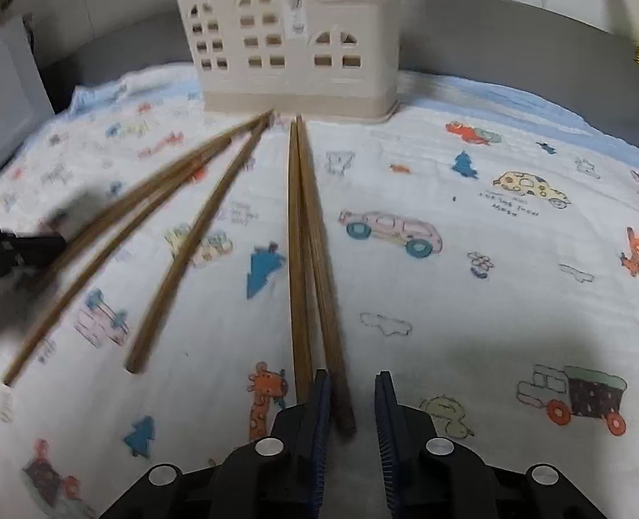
Question: When you look at this photo, can you tell me which of the two, the spot at pixel [332, 217] or the spot at pixel [627, 364], is positioned farther away from the camera that took it?
Answer: The spot at pixel [332, 217]

Question: Range to the spot at pixel [531, 379]? No need to be exact.
Answer: ~12 cm

Question: Between the spot at pixel [357, 264] and the spot at pixel [425, 121], which is at greater depth?
Answer: The spot at pixel [425, 121]

Question: The spot at pixel [96, 78] or the spot at pixel [309, 234], which one's closer?
Answer: The spot at pixel [309, 234]

Question: If you stretched a string from the spot at pixel [332, 217] straight to the spot at pixel [357, 264], how long would it be? No need to be exact.
Answer: ~4 cm

